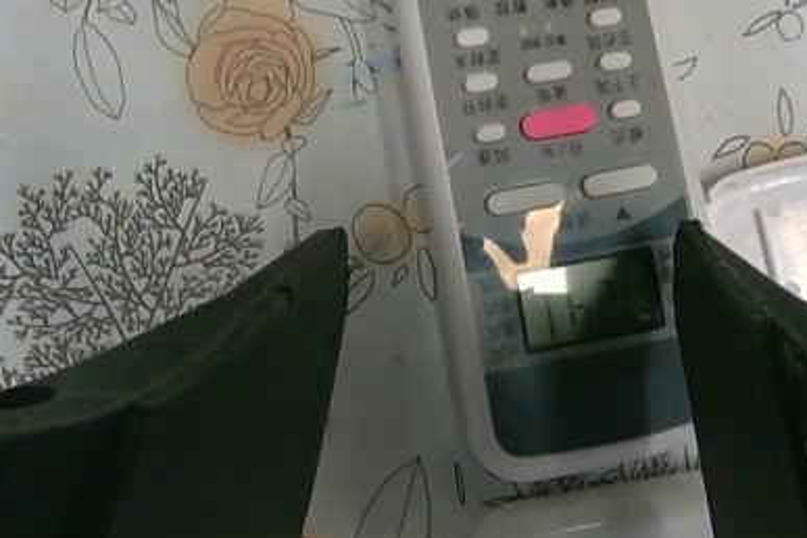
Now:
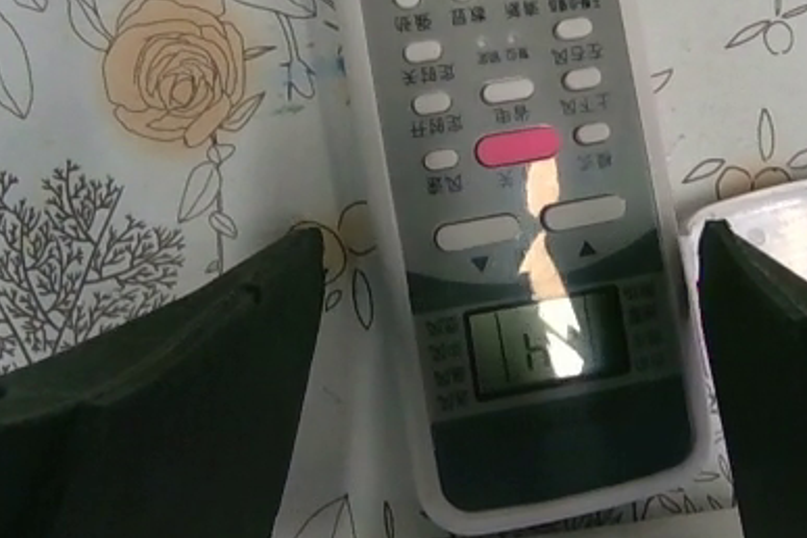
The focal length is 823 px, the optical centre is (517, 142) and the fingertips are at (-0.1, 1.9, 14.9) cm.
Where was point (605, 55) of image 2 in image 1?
[634, 41]
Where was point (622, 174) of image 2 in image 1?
[652, 146]
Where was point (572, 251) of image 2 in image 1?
[609, 215]
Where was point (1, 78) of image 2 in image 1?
[96, 84]
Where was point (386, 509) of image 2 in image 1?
[457, 471]
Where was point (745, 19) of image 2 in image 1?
[759, 11]
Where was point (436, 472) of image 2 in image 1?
[490, 419]
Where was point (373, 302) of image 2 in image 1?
[436, 275]
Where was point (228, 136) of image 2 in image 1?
[300, 129]
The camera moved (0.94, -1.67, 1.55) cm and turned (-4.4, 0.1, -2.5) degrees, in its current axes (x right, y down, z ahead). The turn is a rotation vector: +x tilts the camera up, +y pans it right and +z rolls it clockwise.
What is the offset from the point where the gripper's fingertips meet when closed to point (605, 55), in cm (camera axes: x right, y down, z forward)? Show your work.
Same point in image 1: (634, 41)
Lens distortion: small
Corrected for the turn = (634, 41) rotated by (4.4, -0.1, 2.5) degrees = (640, -19)
Shift in y = -19 - 55 = -74 px
Pixels from centre = -19 - 142 = -161 px
Depth = (focal length · move down - pixels from centre · move ahead) / shift = (823 · (-1.67) - (-161) · 1.55) / (-74) = (-1374.41 - (-249.55)) / (-74) = -1124.86 / (-74) = 15.2 cm
Right of the camera = (x - centre x) · depth / focal length = (605 - 517) · 15.2 / 823 = 1.6 cm
Down from the camera = (y - centre y) · depth / focal length = (55 - 142) · 15.2 / 823 = -1.6 cm
From the fingertips = (right, down, depth) - fingertips = (1.6, -1.6, 15.2) - (-0.1, 1.9, 14.9) = (1.7, -3.5, 0.3) cm
If I closed now, would that point be between the fingertips? no
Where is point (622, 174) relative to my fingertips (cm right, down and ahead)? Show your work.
Same point in image 1: (652, 146)
Lens distortion: small
Corrected for the turn = (652, 146) rotated by (4.4, -0.1, 2.5) degrees = (652, 89)
Shift in y = 89 - 174 = -85 px
Pixels from centre = 89 - 142 = -53 px
Depth = (focal length · move down - pixels from centre · move ahead) / shift = (823 · (-1.67) - (-53) · 1.55) / (-85) = (-1374.41 - (-82.15)) / (-85) = -1292.26 / (-85) = 15.2 cm
Right of the camera = (x - centre x) · depth / focal length = (622 - 517) · 15.2 / 823 = 1.9 cm
Down from the camera = (y - centre y) · depth / focal length = (174 - 142) · 15.2 / 823 = 0.6 cm
From the fingertips = (right, down, depth) - fingertips = (1.9, 0.6, 15.2) - (-0.1, 1.9, 14.9) = (2.0, -1.3, 0.3) cm
If I closed now, would that point be between the fingertips? maybe
